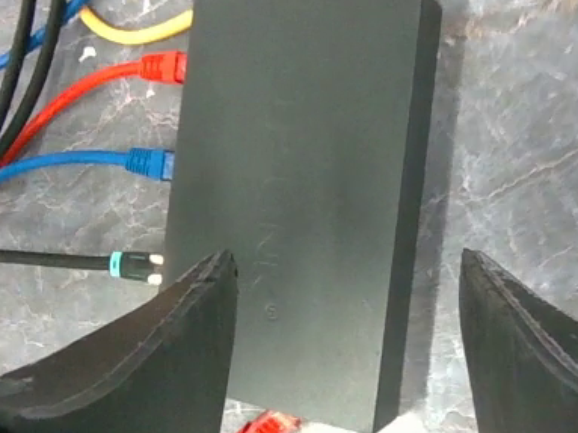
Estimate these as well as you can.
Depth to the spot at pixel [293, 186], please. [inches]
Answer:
9.6
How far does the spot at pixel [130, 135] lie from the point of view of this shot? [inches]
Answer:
12.5
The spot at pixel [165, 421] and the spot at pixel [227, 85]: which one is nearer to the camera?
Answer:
spot at pixel [165, 421]
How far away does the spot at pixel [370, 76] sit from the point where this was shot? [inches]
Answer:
9.1
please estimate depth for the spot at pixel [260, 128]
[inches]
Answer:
9.9
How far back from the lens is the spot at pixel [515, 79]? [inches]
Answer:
9.0
